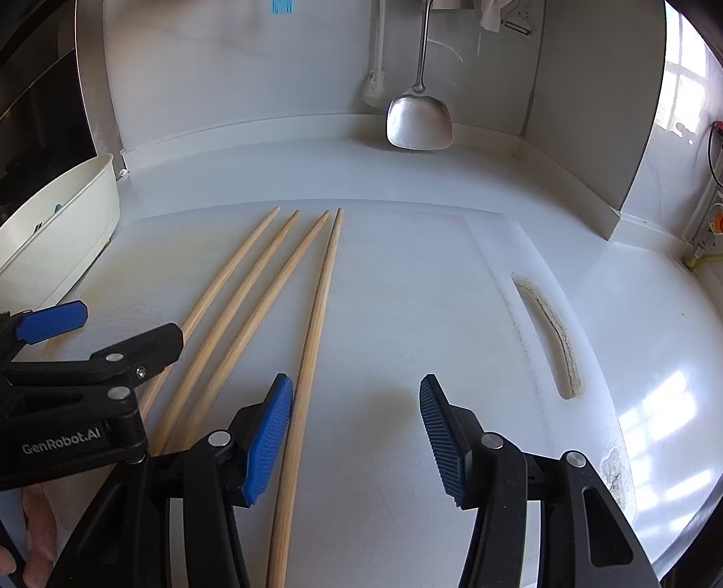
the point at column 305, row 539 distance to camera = 0.08 m
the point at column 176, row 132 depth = 0.39 m
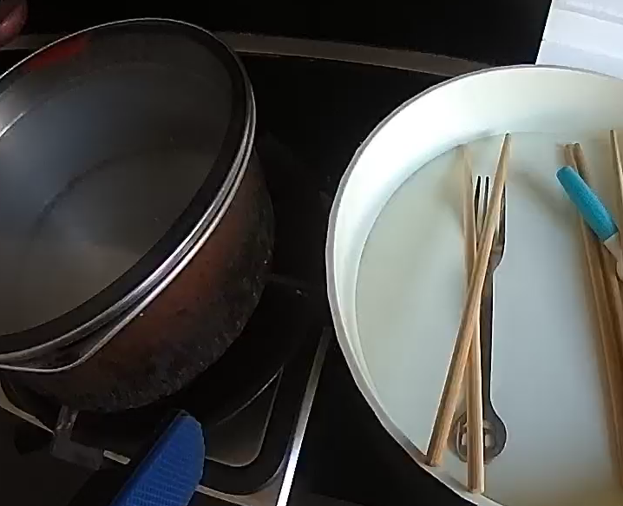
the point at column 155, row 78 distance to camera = 0.27 m
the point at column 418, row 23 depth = 0.40 m
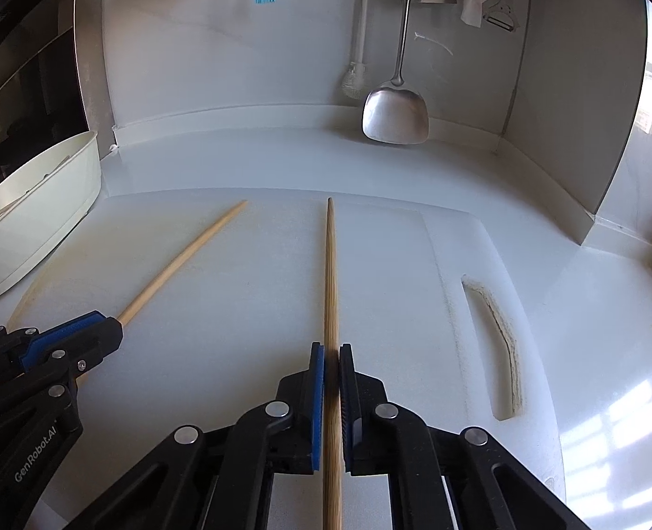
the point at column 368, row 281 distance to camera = 0.17 m
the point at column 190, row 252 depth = 0.18 m
